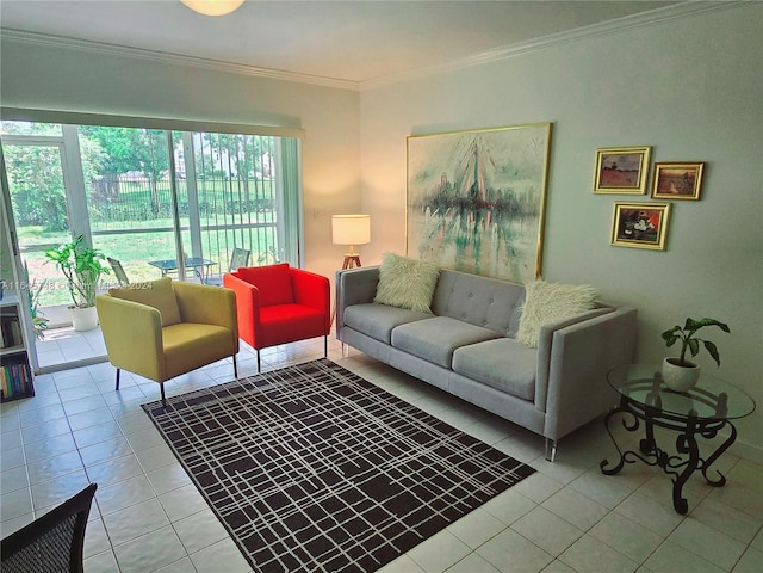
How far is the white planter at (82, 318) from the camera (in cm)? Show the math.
Edges: (72, 318), (98, 319)
Actual span ≈ 28.0 cm
Span in the image = √((98 − 72)² + (319 − 318)²) = 26 px
Focal length ≈ 460 px
Depth = focal length × actual span ÷ span in the image = 460 × 28.0 ÷ 26 = 495.4 cm
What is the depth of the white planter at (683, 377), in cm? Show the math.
Edges: (661, 372), (700, 372)
Actual span ≈ 20.0 cm
Span in the image = 700 − 661 = 39 px
Depth = focal length × actual span ÷ span in the image = 460 × 20.0 ÷ 39 = 235.9 cm
